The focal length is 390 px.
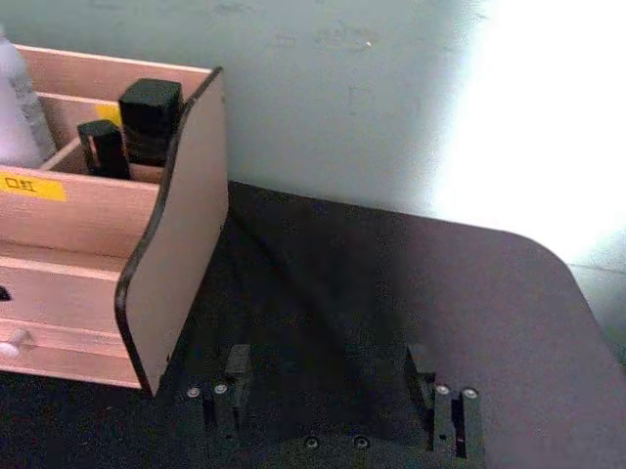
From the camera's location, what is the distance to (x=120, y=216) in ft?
0.758

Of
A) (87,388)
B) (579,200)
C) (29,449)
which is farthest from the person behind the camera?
(579,200)

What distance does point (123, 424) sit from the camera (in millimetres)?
220

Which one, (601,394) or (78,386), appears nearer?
(78,386)

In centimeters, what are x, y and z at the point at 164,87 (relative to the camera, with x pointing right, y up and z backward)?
(-8.5, 8.6, -22.5)

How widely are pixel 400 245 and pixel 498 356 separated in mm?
123

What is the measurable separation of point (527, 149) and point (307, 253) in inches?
9.18

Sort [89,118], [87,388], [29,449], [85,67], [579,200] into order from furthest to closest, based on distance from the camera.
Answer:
[579,200] > [85,67] > [89,118] > [87,388] > [29,449]

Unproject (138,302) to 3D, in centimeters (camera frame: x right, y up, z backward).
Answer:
(-8.6, -3.4, -19.1)

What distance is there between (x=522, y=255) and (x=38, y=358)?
0.402m

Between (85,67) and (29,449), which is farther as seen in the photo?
(85,67)

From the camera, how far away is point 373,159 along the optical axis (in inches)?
15.39

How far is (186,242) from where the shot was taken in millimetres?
256

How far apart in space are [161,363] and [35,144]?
0.157 meters

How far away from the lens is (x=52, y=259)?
249mm

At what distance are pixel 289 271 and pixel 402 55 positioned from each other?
0.675 feet

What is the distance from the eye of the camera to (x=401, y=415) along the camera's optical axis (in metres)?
0.240

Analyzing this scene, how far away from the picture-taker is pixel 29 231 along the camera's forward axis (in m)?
0.245

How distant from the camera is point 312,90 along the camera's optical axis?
35.3cm

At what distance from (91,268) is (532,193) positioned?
15.93 inches

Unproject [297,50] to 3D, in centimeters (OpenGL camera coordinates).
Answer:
(-1.1, 16.0, -33.2)

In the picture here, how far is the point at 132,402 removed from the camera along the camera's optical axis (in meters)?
0.230

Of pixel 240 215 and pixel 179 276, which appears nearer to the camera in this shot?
pixel 179 276
